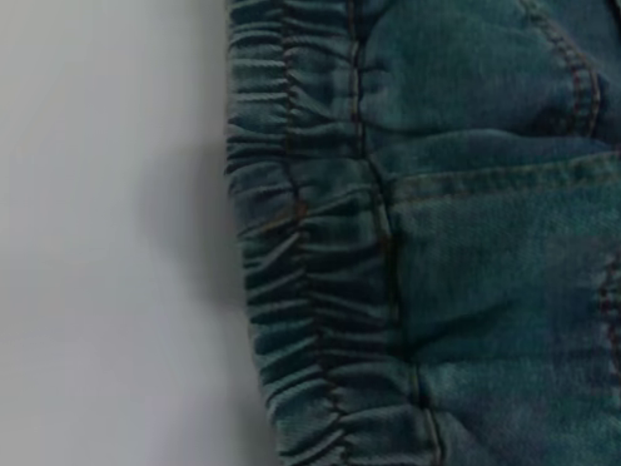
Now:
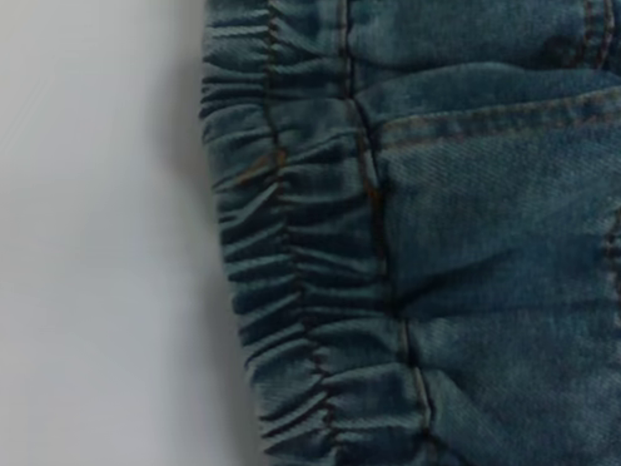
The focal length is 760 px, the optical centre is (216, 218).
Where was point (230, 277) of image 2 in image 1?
[253, 320]
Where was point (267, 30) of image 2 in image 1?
[286, 97]
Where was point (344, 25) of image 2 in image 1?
[356, 94]
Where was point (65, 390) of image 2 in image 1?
[94, 426]
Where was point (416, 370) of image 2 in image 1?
[426, 411]
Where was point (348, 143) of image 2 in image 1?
[363, 198]
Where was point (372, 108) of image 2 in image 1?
[384, 167]
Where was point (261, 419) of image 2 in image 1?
[281, 454]
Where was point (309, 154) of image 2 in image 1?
[328, 207]
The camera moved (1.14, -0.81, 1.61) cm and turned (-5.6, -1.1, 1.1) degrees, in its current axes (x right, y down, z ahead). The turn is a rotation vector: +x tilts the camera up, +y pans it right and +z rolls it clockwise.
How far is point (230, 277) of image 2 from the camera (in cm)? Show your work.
Match in image 1: (253, 320)
Lens distortion: small
Without the rotation = (253, 320) rotated by (5.6, 1.1, -1.1) degrees = (269, 244)
Parallax in x = 269 − 230 = 39 px
Pixels from centre = 269 − 216 = 53 px
Depth = (focal length × move right − pixels from centre × move ahead) ÷ parallax = (760 × 1.14 − 53 × 1.61) ÷ 39 = (866.4 − 85.33) ÷ 39 = 781.07 ÷ 39 = 20.0 cm
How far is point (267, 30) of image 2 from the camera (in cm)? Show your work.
Match in image 1: (286, 97)
Lens distortion: small
Without the rotation = (286, 97) rotated by (5.6, 1.1, -1.1) degrees = (299, 18)
Parallax in x = 299 − 267 = 32 px
Pixels from centre = 299 − 216 = 83 px
Depth = (focal length × move right − pixels from centre × move ahead) ÷ parallax = (760 × 1.14 − 83 × 1.61) ÷ 32 = (866.4 − 133.63) ÷ 32 = 732.77 ÷ 32 = 22.9 cm
